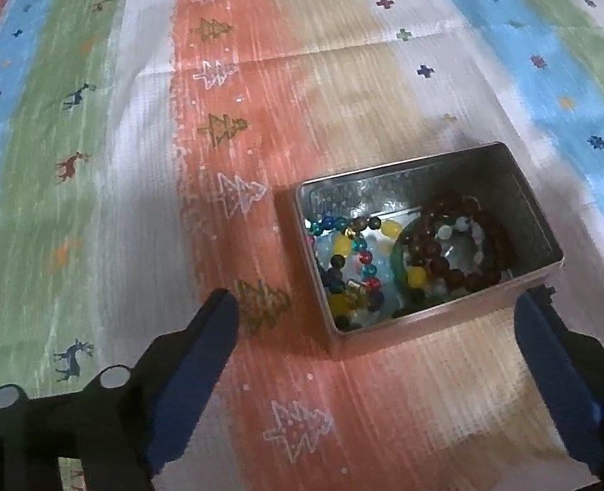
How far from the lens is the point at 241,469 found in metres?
0.224

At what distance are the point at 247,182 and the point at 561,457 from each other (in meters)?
0.278

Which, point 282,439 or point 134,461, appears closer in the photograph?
point 134,461

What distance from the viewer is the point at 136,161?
0.320 meters

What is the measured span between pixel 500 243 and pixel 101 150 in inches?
12.81

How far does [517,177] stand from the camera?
23.6cm

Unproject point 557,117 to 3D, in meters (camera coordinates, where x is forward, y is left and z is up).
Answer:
(0.335, -0.242, 0.118)

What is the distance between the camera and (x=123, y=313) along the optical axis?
0.266 m

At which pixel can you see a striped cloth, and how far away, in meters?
(299, 41), 0.380 meters

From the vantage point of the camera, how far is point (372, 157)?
321 millimetres

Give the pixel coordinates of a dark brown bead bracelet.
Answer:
(495, 234)

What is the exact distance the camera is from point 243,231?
0.291 meters

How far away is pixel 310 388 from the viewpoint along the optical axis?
0.248 meters

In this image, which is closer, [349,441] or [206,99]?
[349,441]

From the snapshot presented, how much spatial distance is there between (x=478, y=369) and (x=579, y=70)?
0.353m

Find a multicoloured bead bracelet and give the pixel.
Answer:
[347,249]

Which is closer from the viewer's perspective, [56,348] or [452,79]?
[56,348]

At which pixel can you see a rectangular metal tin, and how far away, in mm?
(531, 206), 229 mm

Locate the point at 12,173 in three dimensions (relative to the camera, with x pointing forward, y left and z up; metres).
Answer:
(0.322, 0.273, 0.054)

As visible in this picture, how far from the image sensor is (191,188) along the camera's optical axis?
0.305 m

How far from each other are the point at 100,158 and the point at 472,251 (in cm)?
30.2
